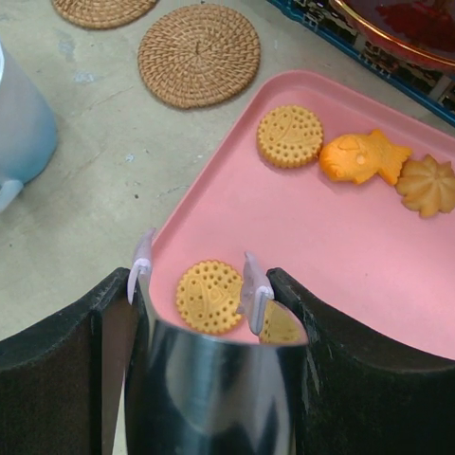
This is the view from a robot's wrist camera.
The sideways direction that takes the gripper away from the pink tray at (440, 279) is left.
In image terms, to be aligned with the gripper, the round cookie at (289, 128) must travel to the left.
